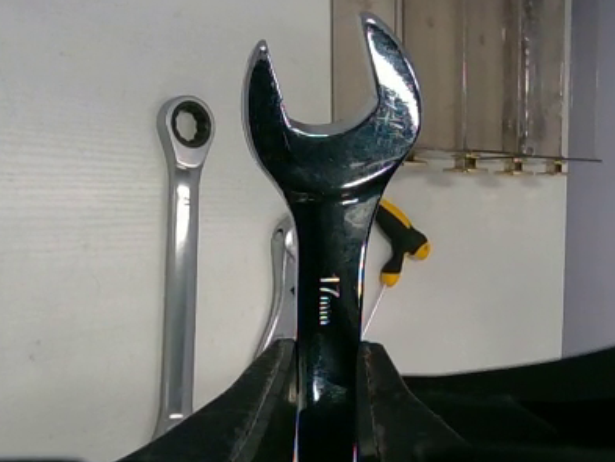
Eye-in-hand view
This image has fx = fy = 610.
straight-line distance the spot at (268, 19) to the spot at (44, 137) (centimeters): 16
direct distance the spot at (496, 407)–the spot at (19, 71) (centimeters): 27
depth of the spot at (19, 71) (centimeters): 30
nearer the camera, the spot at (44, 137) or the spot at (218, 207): spot at (44, 137)
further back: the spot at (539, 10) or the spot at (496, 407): spot at (539, 10)
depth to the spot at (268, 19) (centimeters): 40
